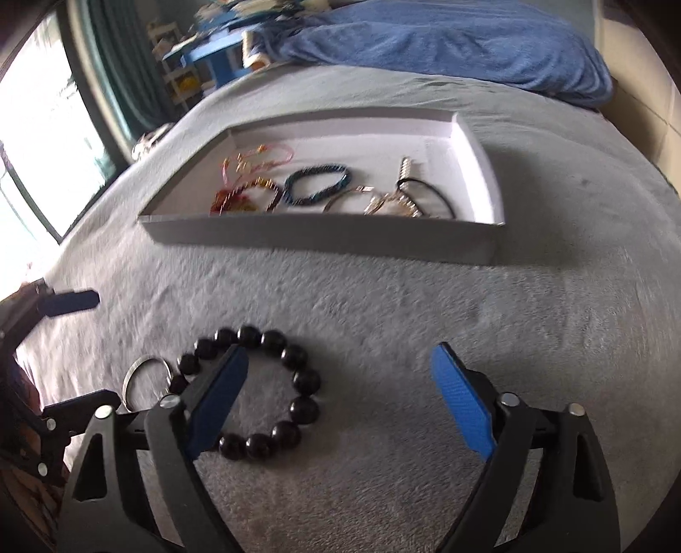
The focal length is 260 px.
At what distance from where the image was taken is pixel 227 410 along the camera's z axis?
0.280 ft

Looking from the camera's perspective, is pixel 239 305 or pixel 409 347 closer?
pixel 409 347

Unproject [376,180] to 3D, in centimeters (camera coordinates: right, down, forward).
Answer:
(3.4, -8.5, 21.3)

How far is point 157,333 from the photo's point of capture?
154 millimetres

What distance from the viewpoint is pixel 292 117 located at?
0.27 meters

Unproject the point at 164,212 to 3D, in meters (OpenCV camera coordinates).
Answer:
(-0.173, -0.067, 0.217)

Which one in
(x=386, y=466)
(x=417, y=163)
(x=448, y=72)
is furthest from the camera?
(x=448, y=72)

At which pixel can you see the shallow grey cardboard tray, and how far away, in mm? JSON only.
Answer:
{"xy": [324, 245], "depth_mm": 167}

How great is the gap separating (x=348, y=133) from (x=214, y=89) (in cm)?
189.8

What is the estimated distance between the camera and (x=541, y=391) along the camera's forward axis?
0.10 m

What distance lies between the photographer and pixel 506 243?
0.513 ft

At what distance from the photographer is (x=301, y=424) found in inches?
4.24

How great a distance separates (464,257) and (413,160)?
12.8 cm

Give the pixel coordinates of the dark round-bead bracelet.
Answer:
[298,379]

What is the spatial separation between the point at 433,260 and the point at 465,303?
3.4cm

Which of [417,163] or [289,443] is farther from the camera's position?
[417,163]

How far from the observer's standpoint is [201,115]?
0.48 m

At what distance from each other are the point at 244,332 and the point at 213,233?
86 millimetres

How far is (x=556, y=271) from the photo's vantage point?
13.6 cm
